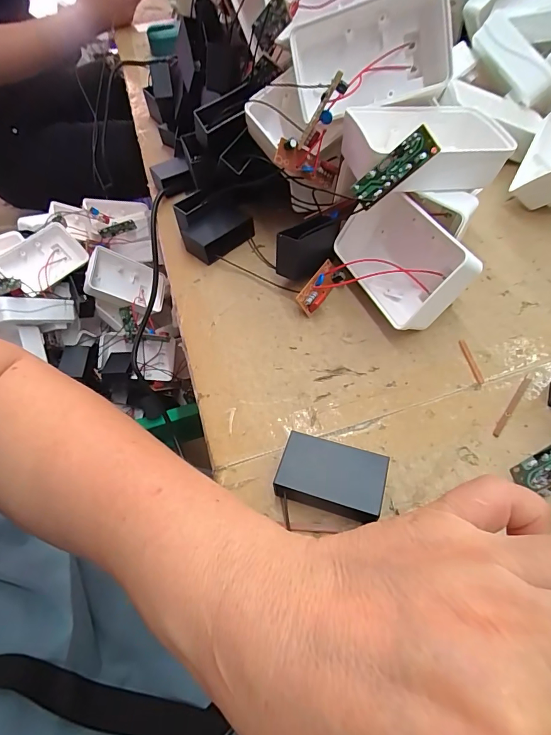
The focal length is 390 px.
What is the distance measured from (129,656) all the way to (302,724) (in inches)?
11.76

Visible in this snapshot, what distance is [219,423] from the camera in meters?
0.217

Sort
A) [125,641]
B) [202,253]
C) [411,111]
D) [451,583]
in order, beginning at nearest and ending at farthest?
1. [451,583]
2. [411,111]
3. [202,253]
4. [125,641]

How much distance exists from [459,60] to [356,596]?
17.65 inches

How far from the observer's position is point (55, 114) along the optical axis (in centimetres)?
77.6

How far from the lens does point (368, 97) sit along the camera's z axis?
9.43 inches

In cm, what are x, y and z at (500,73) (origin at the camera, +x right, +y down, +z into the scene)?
(21.5, -28.1, 37.1)

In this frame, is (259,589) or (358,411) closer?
(259,589)

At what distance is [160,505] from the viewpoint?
146 mm

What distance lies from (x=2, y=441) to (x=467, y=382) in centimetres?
24.0

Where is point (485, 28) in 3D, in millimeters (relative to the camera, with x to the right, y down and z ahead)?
(189, -305, 349)

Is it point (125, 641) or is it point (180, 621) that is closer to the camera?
point (180, 621)

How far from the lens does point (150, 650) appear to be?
0.320 m

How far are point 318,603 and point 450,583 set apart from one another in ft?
0.120

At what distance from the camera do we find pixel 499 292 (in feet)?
0.844

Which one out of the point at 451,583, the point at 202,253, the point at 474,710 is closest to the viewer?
the point at 474,710

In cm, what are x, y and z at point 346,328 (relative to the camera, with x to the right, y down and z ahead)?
(4.6, -2.5, 25.0)

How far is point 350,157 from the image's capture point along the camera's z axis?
242mm

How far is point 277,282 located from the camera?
27.1 centimetres

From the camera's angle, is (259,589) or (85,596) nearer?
(259,589)

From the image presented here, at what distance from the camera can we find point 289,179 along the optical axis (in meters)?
0.275
